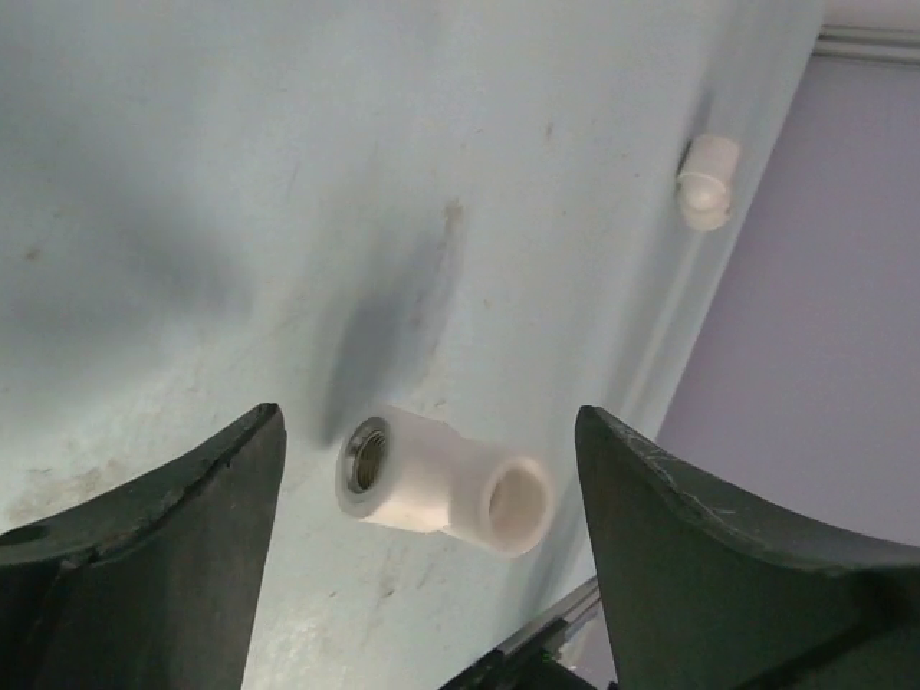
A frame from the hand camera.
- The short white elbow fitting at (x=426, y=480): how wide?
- 31 mm.
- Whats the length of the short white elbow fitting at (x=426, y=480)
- 71 mm.
